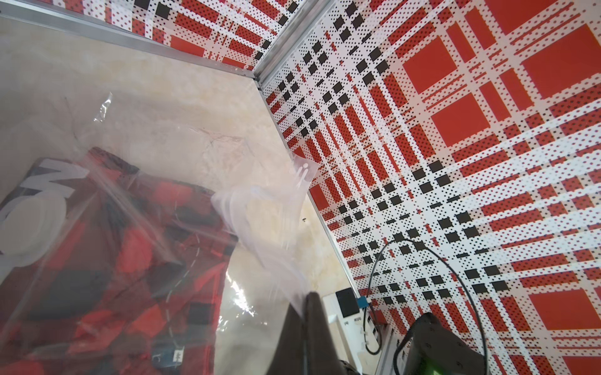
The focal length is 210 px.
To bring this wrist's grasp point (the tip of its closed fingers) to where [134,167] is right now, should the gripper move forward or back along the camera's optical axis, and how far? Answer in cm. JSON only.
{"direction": "forward", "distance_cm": 17.6}

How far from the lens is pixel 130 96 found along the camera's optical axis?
0.303m

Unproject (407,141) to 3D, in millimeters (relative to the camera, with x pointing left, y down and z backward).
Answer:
(-226, -89, -455)

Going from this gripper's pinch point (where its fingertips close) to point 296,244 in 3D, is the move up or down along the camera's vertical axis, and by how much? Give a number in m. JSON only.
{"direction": "down", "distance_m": 0.063}

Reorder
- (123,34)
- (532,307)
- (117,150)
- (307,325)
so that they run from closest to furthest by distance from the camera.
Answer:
1. (307,325)
2. (117,150)
3. (123,34)
4. (532,307)

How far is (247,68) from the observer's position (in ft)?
1.857

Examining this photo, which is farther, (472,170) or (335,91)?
(335,91)

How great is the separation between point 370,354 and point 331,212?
314 millimetres

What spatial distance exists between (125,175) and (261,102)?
35.1cm

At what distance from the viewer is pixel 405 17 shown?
0.410 m

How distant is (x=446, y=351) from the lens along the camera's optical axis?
21.4 cm

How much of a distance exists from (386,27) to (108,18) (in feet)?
1.618

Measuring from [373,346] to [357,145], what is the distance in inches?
17.28

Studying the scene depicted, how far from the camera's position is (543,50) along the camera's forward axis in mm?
323

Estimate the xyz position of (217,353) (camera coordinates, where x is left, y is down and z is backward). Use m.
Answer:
(0.103, 0.191, -0.254)

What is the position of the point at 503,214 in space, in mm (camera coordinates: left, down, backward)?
(-375, 51, -392)

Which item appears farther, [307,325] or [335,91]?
[335,91]

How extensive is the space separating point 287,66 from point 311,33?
95 millimetres

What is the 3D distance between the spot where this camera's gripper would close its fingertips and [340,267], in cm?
44.2

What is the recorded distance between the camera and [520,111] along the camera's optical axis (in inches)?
13.85

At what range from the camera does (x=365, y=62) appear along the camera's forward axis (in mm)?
466

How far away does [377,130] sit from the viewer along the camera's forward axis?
0.483 m

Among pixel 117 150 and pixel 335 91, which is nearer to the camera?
pixel 117 150

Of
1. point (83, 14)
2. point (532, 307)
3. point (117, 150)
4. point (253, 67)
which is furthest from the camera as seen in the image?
point (253, 67)

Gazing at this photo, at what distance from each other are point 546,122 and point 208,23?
2.054 feet

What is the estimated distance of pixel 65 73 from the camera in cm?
25.8

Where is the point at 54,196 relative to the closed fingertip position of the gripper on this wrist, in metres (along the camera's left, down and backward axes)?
(0.245, -0.040, -0.112)
